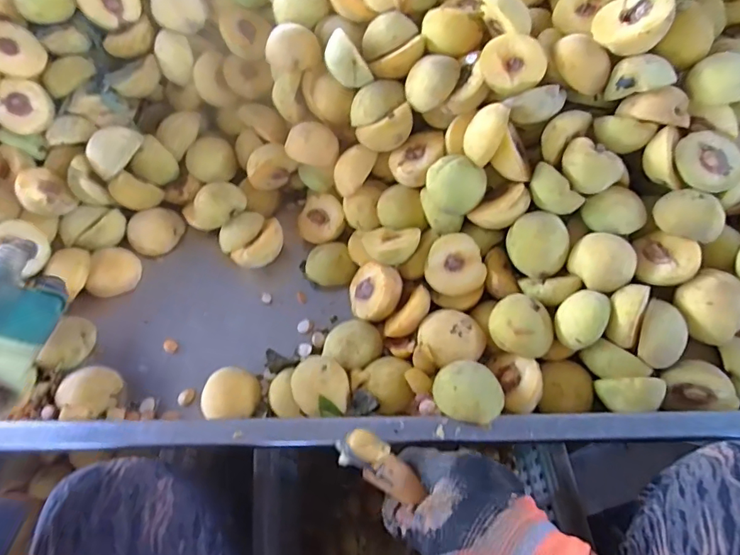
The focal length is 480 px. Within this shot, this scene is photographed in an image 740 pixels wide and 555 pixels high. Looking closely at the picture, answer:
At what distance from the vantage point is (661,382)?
42.0 cm

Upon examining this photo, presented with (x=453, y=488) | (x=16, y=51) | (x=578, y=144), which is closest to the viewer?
(x=453, y=488)

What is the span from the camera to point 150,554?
0.34m

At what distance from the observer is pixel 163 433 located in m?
0.42

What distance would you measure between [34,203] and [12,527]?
0.34 metres

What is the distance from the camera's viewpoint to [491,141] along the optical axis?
0.45m

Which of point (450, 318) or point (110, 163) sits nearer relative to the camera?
point (450, 318)

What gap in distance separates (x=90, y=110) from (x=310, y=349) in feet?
1.24

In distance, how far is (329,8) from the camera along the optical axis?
1.786 feet

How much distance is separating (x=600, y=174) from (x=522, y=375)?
20.4 centimetres

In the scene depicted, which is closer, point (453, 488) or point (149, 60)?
point (453, 488)

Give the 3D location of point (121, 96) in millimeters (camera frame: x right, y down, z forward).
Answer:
(-292, -213, 568)

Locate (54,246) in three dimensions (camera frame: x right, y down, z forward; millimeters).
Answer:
(-355, -36, 551)

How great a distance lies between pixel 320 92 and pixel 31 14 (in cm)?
32.1

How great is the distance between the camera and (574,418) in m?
0.41

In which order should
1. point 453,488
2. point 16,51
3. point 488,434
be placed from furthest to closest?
point 16,51, point 488,434, point 453,488

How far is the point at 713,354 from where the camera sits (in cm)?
43.2

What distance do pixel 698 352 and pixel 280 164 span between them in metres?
0.47

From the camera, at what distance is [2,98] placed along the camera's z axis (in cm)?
53.8

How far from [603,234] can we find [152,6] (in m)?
0.55

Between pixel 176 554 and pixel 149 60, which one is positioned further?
pixel 149 60

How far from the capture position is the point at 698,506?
328 millimetres

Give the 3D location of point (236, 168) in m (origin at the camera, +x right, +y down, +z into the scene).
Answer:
(-0.166, -0.136, 0.603)
